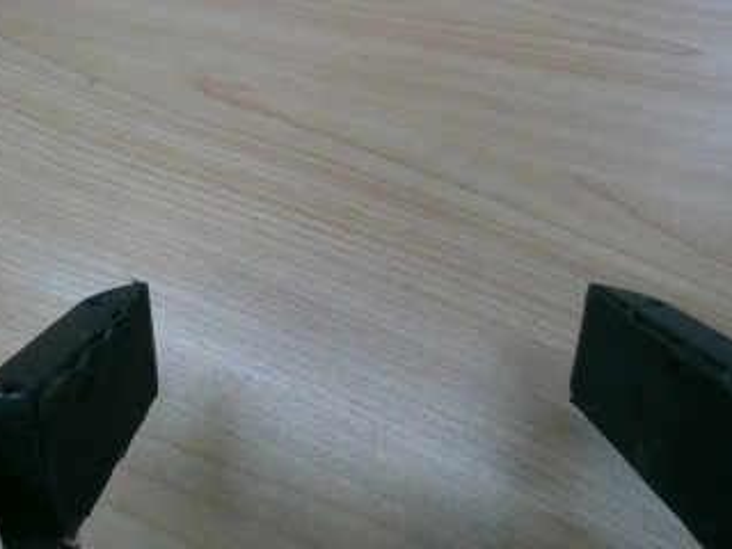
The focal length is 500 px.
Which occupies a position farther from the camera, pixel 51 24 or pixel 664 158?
pixel 51 24

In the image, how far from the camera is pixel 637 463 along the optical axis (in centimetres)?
8.1

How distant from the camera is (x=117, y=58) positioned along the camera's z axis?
160mm

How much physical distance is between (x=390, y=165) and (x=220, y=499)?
0.095 meters

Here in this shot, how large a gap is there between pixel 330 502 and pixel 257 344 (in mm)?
39

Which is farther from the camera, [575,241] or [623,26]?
[623,26]

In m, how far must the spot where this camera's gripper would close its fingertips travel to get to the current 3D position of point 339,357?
0.015

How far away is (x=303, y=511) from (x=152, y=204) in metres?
0.090

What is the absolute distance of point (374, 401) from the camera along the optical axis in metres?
0.114

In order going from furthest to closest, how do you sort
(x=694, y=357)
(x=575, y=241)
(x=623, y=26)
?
(x=623, y=26) → (x=575, y=241) → (x=694, y=357)

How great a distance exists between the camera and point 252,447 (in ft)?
0.358

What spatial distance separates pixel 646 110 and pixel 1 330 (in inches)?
7.32

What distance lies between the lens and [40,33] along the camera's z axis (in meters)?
0.166

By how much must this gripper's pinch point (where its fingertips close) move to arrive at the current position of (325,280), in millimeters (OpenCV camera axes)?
(-9, -5, 14)

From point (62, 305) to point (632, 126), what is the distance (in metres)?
0.163

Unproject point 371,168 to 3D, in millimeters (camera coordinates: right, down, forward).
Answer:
(1, -30, 141)

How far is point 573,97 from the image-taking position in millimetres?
151

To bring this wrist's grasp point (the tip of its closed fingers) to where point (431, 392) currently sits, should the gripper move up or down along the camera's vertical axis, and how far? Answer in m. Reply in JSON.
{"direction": "down", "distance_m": 0.020}

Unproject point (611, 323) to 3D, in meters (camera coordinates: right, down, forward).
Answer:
(0.040, 0.008, 0.084)

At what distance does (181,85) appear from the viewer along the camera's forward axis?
154 mm

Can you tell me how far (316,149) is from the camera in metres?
0.143

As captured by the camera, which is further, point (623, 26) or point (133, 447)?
point (623, 26)

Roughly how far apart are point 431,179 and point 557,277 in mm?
41

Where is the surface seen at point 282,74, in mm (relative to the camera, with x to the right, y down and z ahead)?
(-27, -63, 156)

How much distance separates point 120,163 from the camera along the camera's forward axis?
0.142m

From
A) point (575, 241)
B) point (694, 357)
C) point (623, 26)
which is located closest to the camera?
point (694, 357)

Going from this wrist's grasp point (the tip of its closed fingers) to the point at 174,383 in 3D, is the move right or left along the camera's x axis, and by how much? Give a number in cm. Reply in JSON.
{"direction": "left", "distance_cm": 4.4}
